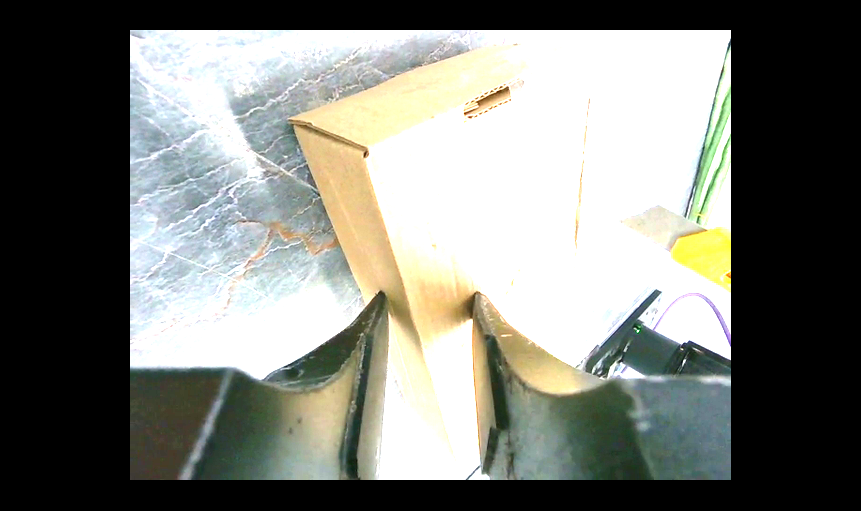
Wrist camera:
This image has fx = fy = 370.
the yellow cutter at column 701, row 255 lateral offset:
3.7 inches to the right
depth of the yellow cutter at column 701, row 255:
4.9 inches
